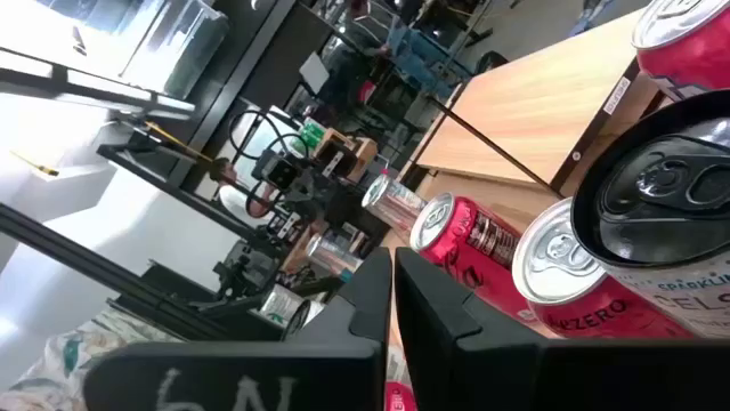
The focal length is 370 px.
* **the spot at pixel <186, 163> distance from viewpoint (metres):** 2.677
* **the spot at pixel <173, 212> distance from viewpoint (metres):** 3.085
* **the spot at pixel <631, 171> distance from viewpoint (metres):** 0.122
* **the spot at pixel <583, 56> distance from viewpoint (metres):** 0.425
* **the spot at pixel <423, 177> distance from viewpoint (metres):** 0.875
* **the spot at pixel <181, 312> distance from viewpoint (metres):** 0.700
